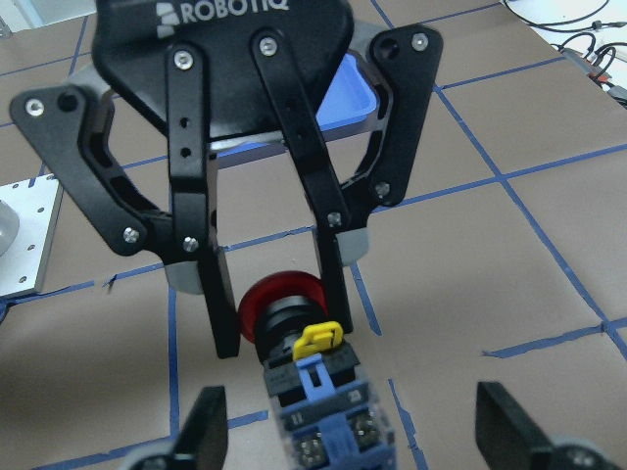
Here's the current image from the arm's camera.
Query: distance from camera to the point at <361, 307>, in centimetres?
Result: 54.6 cm.
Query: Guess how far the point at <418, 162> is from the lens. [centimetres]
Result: 69.0 cm.
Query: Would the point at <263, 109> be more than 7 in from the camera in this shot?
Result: No.
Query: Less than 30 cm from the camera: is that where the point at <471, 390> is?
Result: No.
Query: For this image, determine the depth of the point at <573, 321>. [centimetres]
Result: 49.7 cm.
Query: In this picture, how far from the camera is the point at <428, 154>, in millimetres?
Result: 698 mm.
